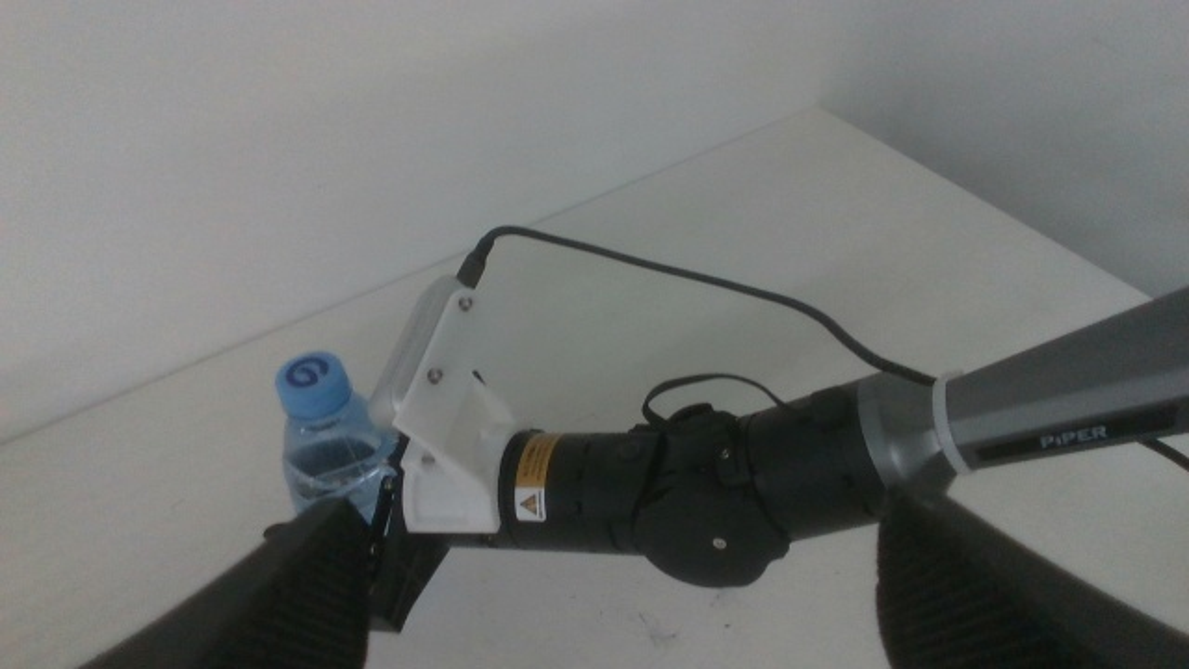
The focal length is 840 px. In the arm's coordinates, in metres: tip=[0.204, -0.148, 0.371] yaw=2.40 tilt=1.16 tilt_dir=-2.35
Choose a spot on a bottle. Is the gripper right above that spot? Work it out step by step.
Bottle: pixel (327, 437)
Going straight down, the gripper lands: below the image
Offset right in the image ≈ -0.114 m
Offset up in the image ≈ 0.179 m
Image right, in the arm's axes = (cos(yaw), sin(yaw)) = (cos(2.40), sin(2.40)) = (-0.737, 0.675)
Image up, in the arm's axes = (-sin(yaw), cos(yaw)) = (-0.675, -0.737)
Move = offset right × image right + offset up × image up = -0.114 × (-0.737, 0.675) + 0.179 × (-0.675, -0.737) = (-0.037, -0.209) m
New position = tip + move = (0.204, -0.148) + (-0.037, -0.209) = (0.167, -0.357) m
Length of the move = √((-0.037)² + (-0.209)²) = 0.212 m
Lined up (within 0.02 m)? 0.212 ≥ 0.02, so no
